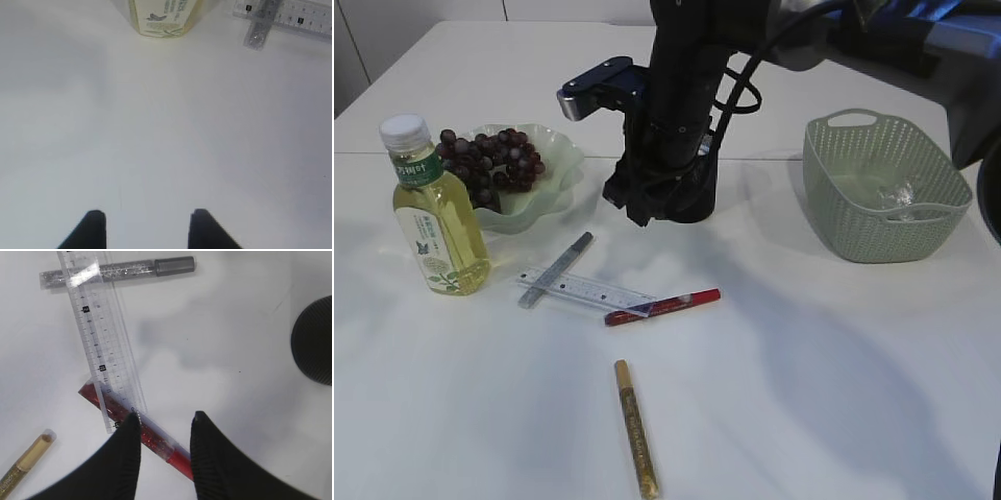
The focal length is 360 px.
[request] To grab the bottle at (168, 5), do I steer left or right?
[reply] Right for the bottle at (168, 5).
[request] What's the depth of the bottle at (168, 5) in this frame?
[reply] 26.1 centimetres from the camera.
[request] Up or down, in the image from the gripper's camera, to point the fingers at the bottle at (168, 5)?
[reply] Up from the camera's view.
